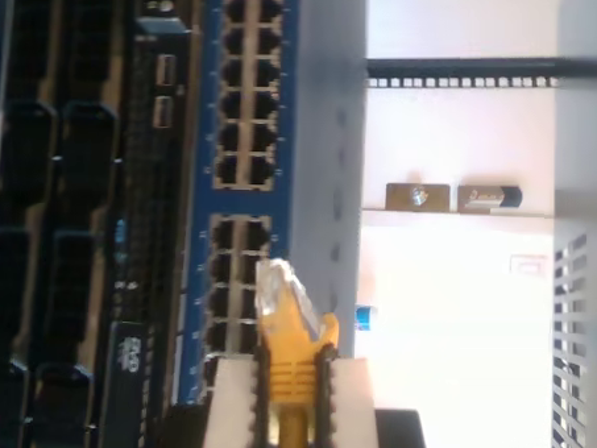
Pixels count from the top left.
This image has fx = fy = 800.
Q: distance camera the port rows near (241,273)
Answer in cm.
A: 33.9
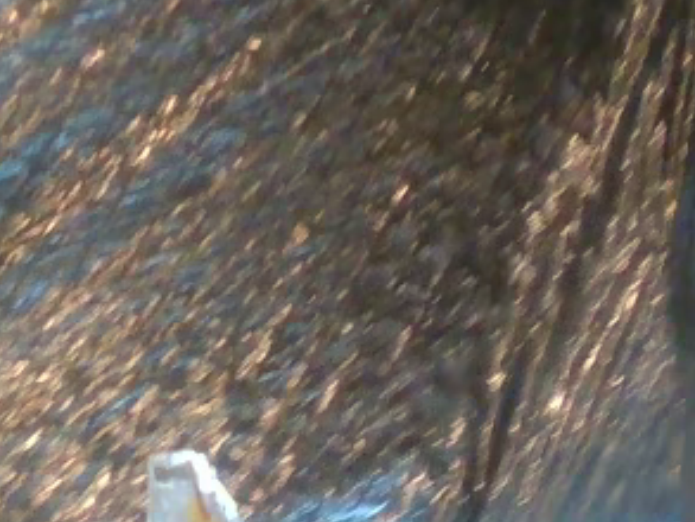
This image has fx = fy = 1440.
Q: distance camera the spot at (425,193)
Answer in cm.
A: 32.7
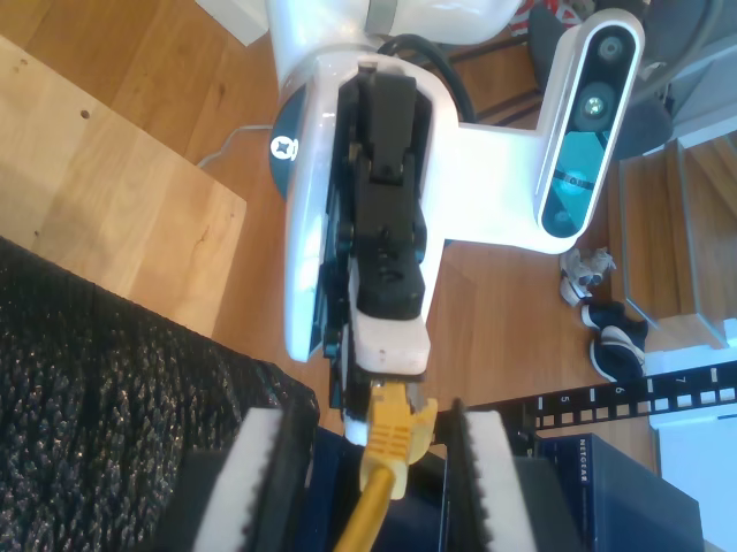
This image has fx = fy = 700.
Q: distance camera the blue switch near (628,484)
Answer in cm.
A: 57.3
